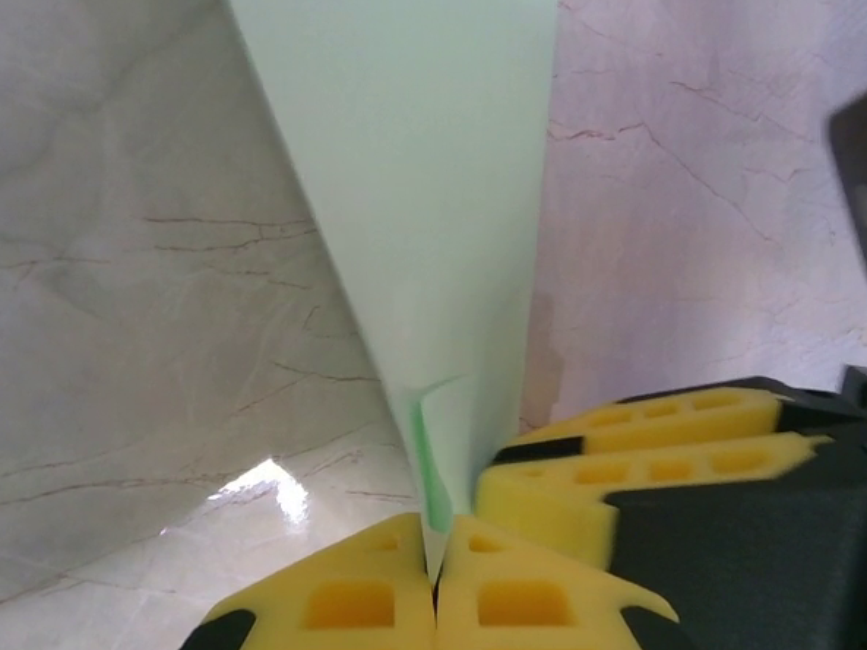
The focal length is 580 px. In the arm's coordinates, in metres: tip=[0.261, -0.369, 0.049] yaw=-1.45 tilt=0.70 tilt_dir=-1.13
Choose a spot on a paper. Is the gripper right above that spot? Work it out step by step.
Paper: at (404, 82)
Going straight down, the gripper lands at: (339, 474)
Offset right in the image: about 0.016 m
Offset up in the image: about 0.075 m
Image right, in the arm's axes = (cos(yaw), sin(yaw)) = (cos(-1.45), sin(-1.45)) = (0.121, -0.993)
Image up, in the arm's axes = (-sin(yaw), cos(yaw)) = (0.993, 0.121)
Move = offset right * image right + offset up * image up = 0.016 * (0.121, -0.993) + 0.075 * (0.993, 0.121) = (0.076, -0.007) m
Target = tip + move = (0.261, -0.369) + (0.076, -0.007) = (0.337, -0.376) m
Distance to move = sqrt(0.076^2 + (-0.007)^2) = 0.076 m
Lined up (within 0.02 m)? 0.076 >= 0.02, so no
